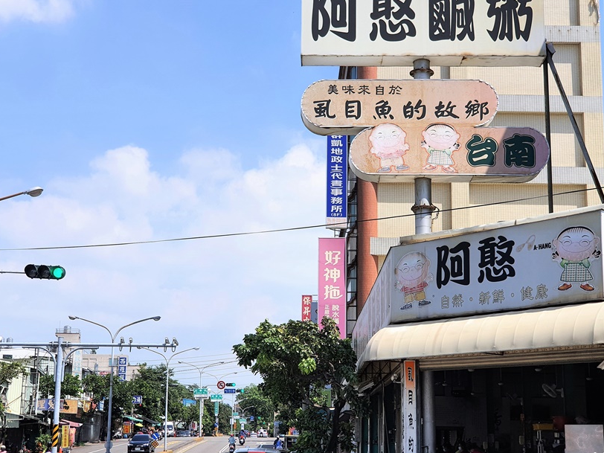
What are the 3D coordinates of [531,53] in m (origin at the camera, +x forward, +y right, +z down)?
(20.12, 5.67, -4.28)

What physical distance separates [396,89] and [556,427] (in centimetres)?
937

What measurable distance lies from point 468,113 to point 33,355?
224ft

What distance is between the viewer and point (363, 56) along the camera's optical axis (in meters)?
20.2

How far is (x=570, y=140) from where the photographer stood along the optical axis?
39.8 metres

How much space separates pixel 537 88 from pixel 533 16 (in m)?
20.4

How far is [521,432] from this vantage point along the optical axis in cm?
2482

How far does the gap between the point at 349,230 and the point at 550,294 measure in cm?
3280

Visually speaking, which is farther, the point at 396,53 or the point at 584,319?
the point at 396,53

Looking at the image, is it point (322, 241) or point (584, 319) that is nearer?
point (584, 319)

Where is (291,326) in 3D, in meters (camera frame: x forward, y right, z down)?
(26.46, -0.32, 3.24)

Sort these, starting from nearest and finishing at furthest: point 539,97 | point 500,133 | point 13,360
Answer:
1. point 500,133
2. point 539,97
3. point 13,360

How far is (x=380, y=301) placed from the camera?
21268 mm

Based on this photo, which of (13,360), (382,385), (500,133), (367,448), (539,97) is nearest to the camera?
(500,133)

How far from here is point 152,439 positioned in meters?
68.4

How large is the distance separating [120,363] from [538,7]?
6121 centimetres

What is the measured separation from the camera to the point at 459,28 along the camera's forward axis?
20.3 metres

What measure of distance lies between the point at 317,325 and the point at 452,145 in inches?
383

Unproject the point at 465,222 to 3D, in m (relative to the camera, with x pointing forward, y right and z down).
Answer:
(39.63, 7.91, -0.18)

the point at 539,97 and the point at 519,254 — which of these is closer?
the point at 519,254

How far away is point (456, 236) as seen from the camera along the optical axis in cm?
1763

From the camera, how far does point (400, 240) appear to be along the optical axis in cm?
1910

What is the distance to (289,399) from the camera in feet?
91.6
